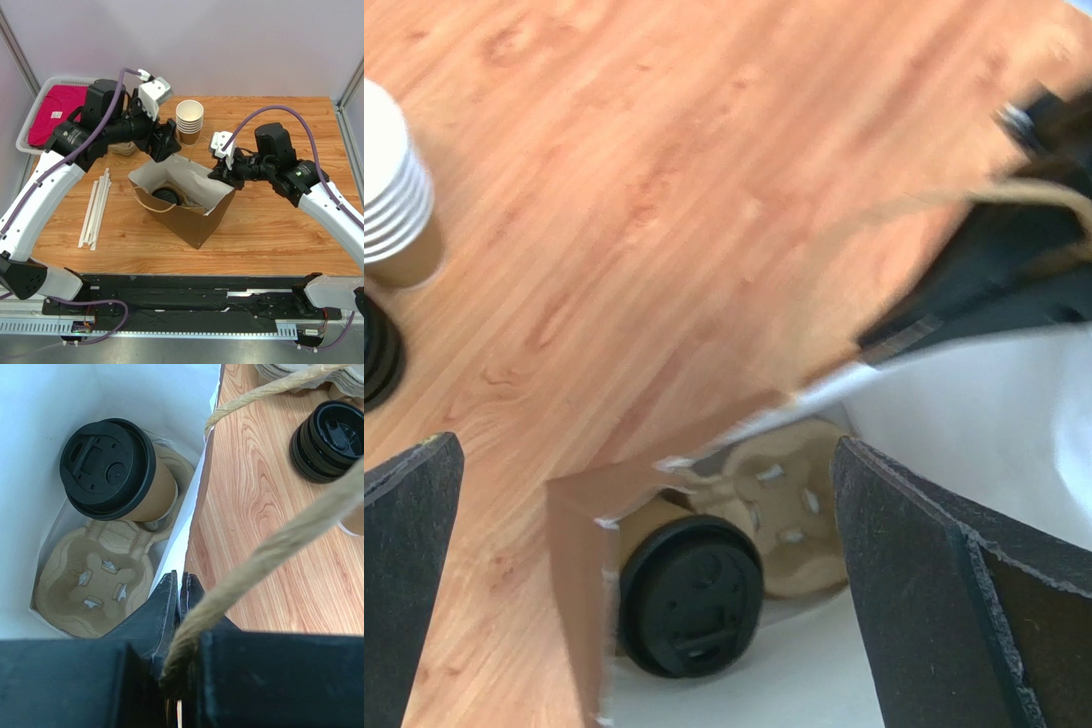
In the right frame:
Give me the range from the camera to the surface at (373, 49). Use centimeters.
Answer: The camera is 52.5 cm from the surface at (373, 49).
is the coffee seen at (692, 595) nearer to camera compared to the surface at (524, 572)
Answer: Yep.
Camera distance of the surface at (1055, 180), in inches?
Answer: It's 7.3 in away.
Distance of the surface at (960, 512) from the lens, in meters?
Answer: Maybe 0.104 m.
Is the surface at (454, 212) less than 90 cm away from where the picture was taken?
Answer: Yep.
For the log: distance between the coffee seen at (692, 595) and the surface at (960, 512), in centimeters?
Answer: About 26.2 cm apart.
